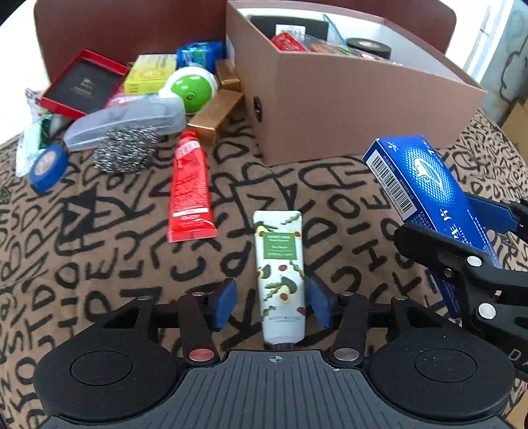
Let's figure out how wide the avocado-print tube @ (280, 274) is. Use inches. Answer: Best guess: 1.2 in.
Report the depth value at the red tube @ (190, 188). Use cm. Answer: Roughly 19.7 cm.
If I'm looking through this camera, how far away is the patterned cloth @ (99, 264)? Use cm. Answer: Estimated at 16.1 cm.
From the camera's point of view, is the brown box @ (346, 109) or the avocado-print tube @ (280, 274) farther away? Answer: The brown box, by depth.
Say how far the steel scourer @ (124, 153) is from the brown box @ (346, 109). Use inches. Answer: It's about 8.0 in.
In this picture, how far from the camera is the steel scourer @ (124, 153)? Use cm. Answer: Approximately 18.6 cm.
